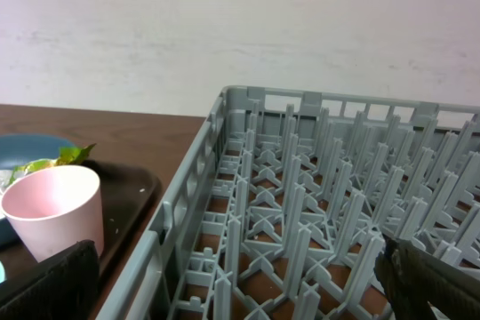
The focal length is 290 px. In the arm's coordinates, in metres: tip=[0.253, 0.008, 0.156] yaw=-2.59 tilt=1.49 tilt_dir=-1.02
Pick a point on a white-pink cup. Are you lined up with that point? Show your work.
White-pink cup: pixel (51, 204)
Going straight down, the gripper lands: below the image
Error right in the image ≈ -0.175 m
Error up in the image ≈ 0.151 m
Image right, in the arm's axes = (cos(yaw), sin(yaw)) = (cos(-2.59), sin(-2.59)) = (-0.852, -0.524)
Image up, in the arm's axes = (-sin(yaw), cos(yaw)) = (0.524, -0.852)
Move = error right × image right + error up × image up = -0.175 × (-0.852, -0.524) + 0.151 × (0.524, -0.852) = (0.228, -0.037) m
Target = tip + move = (0.253, 0.008) + (0.228, -0.037) = (0.481, -0.029) m
Length of the move = √(0.228² + (-0.037)²) = 0.231 m
Lined up (within 0.02 m)? 0.231 ≥ 0.02, so no
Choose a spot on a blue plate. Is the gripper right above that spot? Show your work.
Blue plate: pixel (1, 152)
Going straight down, the gripper lands: below the image
Error right in the image ≈ -0.324 m
Error up in the image ≈ 0.282 m
Image right, in the arm's axes = (cos(yaw), sin(yaw)) = (cos(-2.59), sin(-2.59)) = (-0.852, -0.524)
Image up, in the arm's axes = (-sin(yaw), cos(yaw)) = (0.524, -0.852)
Move = error right × image right + error up × image up = -0.324 × (-0.852, -0.524) + 0.282 × (0.524, -0.852) = (0.424, -0.070) m
Target = tip + move = (0.253, 0.008) + (0.424, -0.070) = (0.677, -0.062) m
Length of the move = √(0.424² + (-0.070)²) = 0.430 m
Lined up (within 0.02 m)? 0.430 ≥ 0.02, so no
